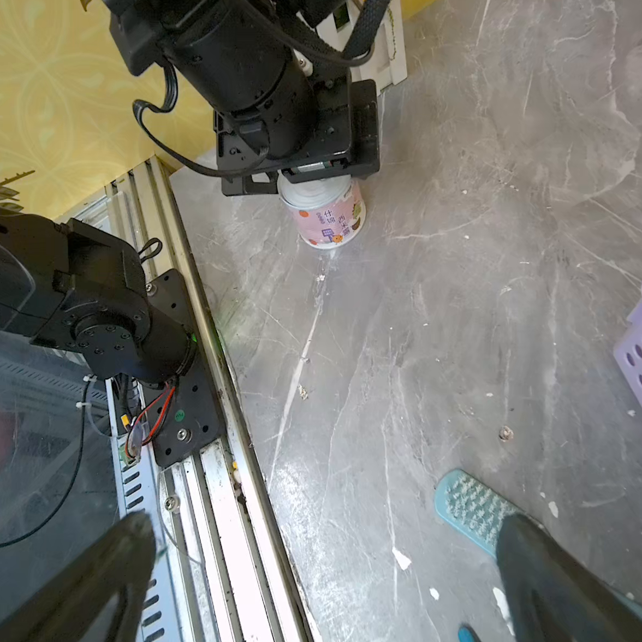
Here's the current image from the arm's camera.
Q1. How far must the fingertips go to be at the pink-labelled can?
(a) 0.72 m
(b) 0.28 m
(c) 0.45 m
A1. b

